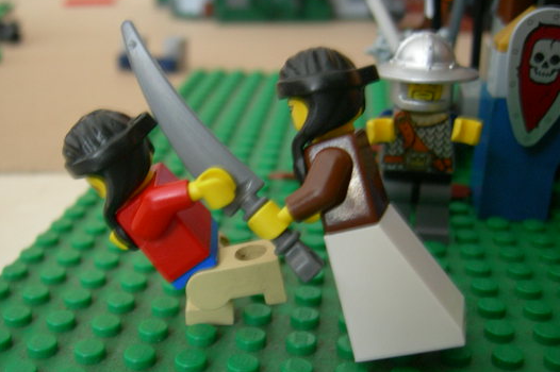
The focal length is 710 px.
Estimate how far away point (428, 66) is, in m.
0.134
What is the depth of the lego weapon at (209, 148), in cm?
10.3
